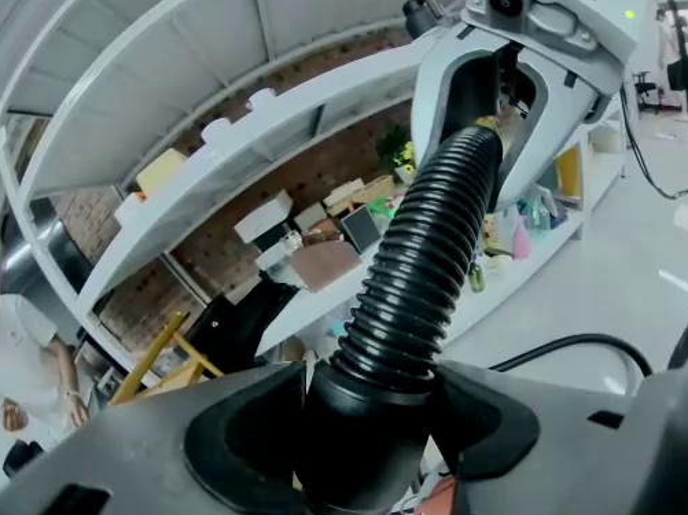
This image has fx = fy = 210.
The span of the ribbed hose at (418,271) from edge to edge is 4 centimeters.
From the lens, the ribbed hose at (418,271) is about 9 centimeters away.
